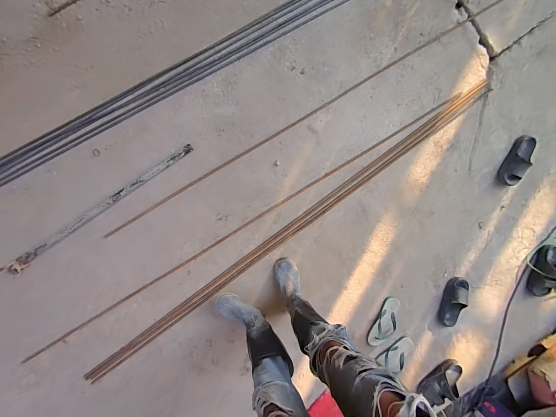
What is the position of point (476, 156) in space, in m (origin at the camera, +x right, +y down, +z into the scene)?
(1.052, -0.274, 1.256)

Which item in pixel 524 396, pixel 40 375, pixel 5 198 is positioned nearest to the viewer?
pixel 5 198

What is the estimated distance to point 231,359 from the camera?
1216mm

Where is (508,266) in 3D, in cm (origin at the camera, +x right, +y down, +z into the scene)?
(135.1, 34.1, 139.3)

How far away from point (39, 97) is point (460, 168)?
6.526 ft

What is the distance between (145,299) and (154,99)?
90.5 centimetres

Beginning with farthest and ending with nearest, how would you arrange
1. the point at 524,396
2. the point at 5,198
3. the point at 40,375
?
the point at 524,396, the point at 40,375, the point at 5,198

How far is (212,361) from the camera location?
1.20 metres

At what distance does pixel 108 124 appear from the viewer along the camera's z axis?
1.03m

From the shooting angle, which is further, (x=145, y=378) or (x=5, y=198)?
(x=145, y=378)

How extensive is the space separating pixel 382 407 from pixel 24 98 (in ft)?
5.32

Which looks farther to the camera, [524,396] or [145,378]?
[524,396]

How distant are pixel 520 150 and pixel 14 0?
2.42m

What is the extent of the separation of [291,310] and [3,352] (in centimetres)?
144.8

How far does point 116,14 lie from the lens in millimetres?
956

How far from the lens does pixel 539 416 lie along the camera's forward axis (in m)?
1.29

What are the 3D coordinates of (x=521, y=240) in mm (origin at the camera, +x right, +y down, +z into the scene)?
(1408, 183, 1374)

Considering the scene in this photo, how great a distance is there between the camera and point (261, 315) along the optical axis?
3.626ft

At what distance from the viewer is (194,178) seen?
3.544 ft

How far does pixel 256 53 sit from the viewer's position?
102.9 centimetres

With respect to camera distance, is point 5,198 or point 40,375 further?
point 40,375

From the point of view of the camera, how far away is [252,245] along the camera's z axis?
1136 mm

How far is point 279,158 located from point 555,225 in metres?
1.73
